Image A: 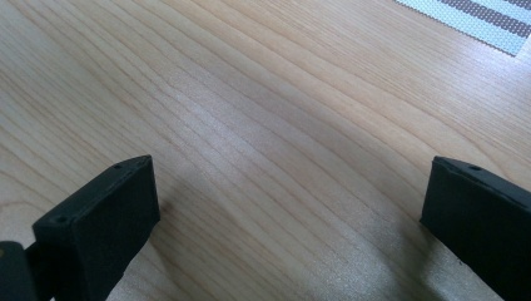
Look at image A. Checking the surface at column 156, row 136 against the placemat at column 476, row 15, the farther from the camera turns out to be the placemat at column 476, row 15.
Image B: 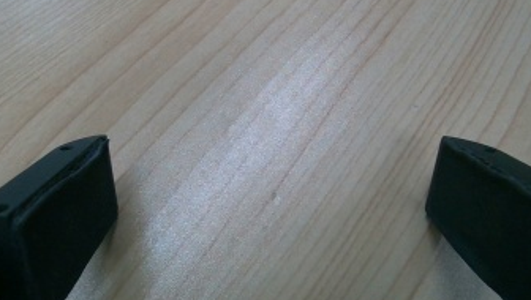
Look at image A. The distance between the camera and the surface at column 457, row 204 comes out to 7.2 centimetres.
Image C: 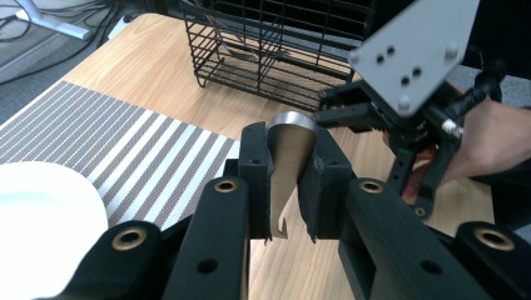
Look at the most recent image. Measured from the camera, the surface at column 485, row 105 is 21.5 centimetres away.
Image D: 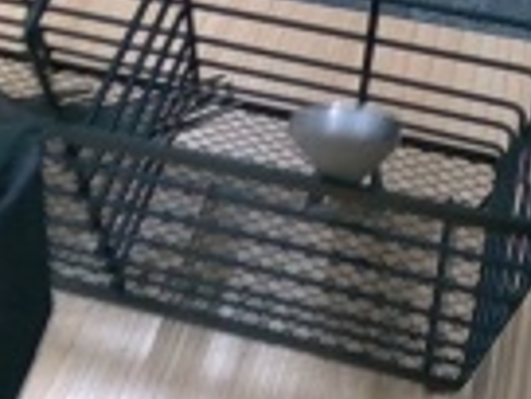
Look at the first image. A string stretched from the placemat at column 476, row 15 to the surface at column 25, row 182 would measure 22.2 centimetres.
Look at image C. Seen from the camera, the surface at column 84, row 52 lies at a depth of 145.2 centimetres.
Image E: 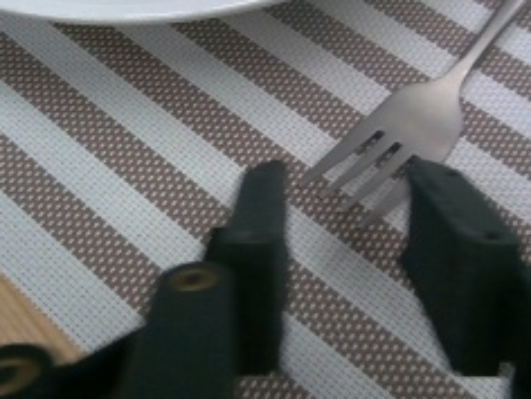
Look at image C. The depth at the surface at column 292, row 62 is 42.1 centimetres.
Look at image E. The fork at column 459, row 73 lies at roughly 13.9 centimetres from the camera.
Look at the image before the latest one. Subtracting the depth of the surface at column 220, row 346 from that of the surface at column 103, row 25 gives 6.1 centimetres.
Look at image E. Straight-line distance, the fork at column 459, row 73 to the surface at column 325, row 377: 9.3 centimetres.
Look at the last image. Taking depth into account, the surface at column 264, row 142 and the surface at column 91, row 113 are 5.1 centimetres apart.
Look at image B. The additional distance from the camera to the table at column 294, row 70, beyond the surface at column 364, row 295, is 2.9 centimetres.
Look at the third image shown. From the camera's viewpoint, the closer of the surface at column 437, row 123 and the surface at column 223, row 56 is the surface at column 437, row 123.
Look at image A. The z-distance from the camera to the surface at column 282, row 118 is 11.6 centimetres.
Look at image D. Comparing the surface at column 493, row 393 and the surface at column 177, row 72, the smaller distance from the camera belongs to the surface at column 493, row 393.
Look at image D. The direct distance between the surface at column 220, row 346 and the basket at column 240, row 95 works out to 9.7 centimetres.
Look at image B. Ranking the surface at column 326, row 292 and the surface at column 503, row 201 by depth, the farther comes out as the surface at column 326, row 292.
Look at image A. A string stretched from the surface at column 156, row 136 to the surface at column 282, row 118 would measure 5.3 centimetres.
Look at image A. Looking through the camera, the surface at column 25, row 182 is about 10.3 centimetres away.
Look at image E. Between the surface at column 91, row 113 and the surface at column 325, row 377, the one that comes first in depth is the surface at column 325, row 377.
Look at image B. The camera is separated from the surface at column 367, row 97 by 11.7 centimetres.
